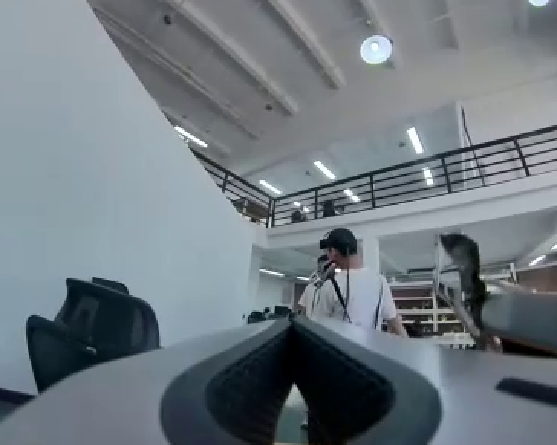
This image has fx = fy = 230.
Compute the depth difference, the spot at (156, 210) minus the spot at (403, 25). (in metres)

about -1.38 m

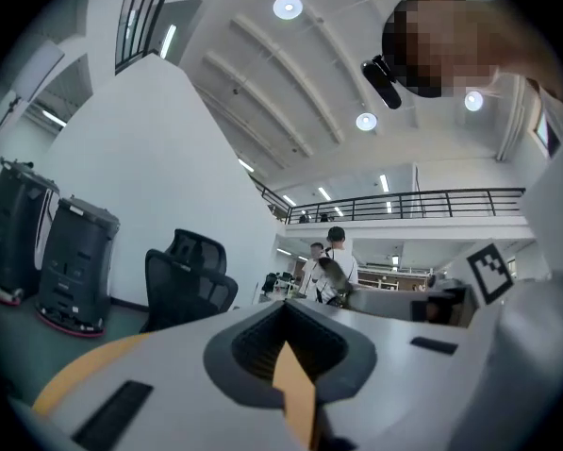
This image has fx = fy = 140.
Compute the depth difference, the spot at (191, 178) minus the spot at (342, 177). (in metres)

about -3.71 m

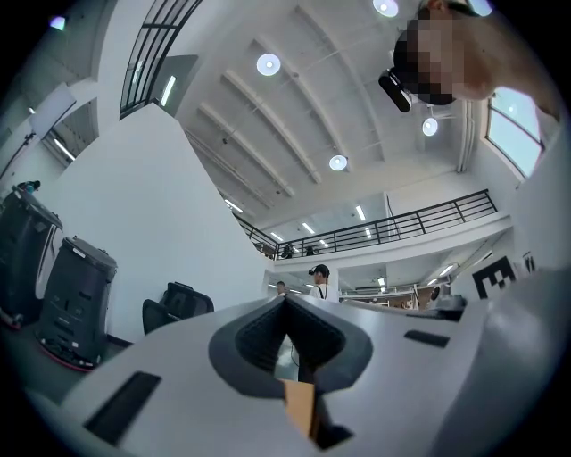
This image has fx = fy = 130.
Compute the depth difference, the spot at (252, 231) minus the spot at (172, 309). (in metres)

about 4.53 m

